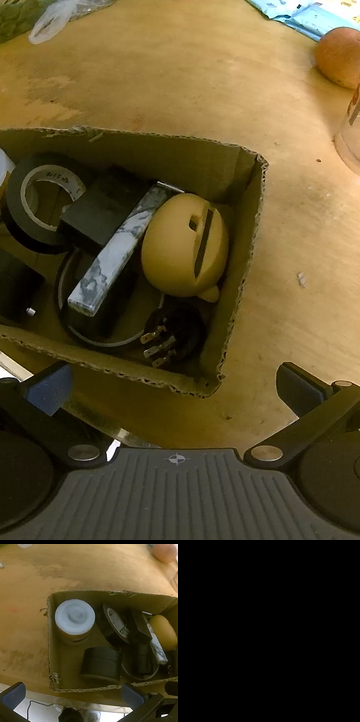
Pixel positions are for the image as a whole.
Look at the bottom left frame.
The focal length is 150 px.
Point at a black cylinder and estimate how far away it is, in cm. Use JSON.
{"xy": [100, 662], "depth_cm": 18.9}
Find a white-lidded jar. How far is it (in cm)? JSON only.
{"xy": [74, 619], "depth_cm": 20.0}
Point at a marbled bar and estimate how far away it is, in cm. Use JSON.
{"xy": [157, 648], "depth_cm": 19.5}
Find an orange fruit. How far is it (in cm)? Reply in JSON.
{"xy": [165, 550], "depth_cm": 29.6}
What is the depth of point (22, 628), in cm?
26.3
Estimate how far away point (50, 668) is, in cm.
17.2
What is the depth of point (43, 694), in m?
0.23
